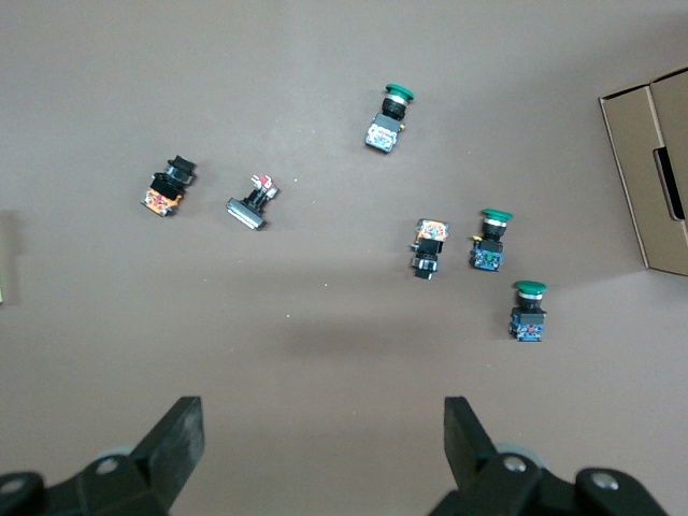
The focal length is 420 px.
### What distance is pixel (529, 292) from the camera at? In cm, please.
54.0 cm.

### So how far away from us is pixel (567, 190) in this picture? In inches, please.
21.6 in.

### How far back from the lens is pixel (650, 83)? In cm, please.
45.1 cm.

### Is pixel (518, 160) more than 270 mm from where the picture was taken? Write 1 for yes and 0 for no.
1

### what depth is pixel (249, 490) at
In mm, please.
597 mm.

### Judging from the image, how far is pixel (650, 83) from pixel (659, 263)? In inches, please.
9.0 in.

